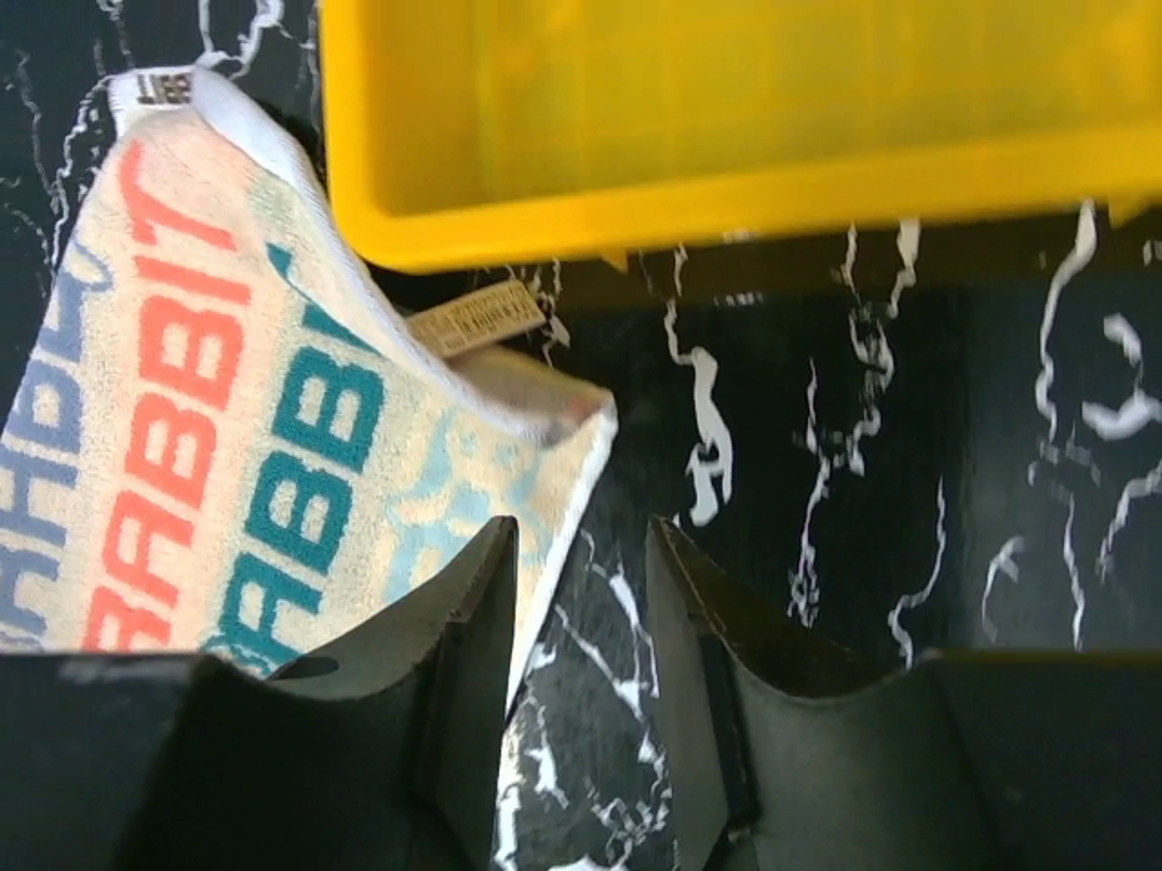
the white care label near (494, 313) - width: 16 mm.
the white care label near (494, 313) camera distance: 209 mm.
range the white care label near (494, 313) to the towel near (244, 458): 121 mm.
